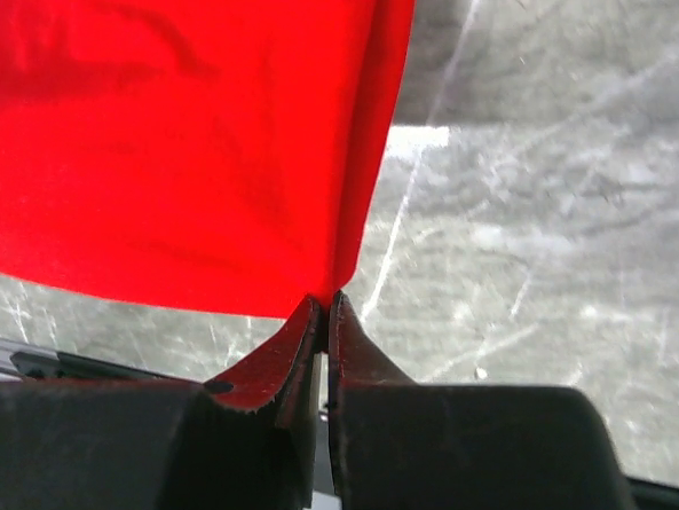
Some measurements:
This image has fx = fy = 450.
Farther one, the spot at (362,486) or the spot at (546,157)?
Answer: Farther: the spot at (546,157)
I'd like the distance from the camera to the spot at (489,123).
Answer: Around 202 mm.
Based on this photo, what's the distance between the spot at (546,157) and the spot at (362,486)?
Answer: About 203 mm, straight-line.
